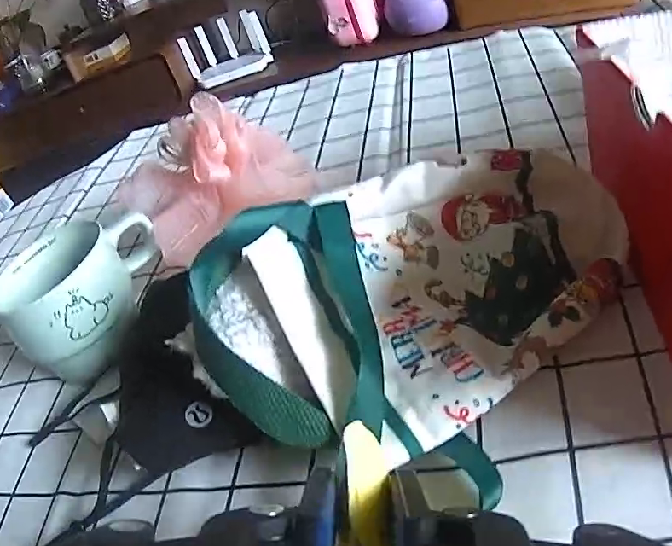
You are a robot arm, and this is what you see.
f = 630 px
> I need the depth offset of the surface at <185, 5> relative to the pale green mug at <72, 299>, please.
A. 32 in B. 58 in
B
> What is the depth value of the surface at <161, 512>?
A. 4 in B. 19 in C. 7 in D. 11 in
D
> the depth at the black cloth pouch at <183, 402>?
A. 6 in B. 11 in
B
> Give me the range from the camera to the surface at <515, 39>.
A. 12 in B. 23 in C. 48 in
B
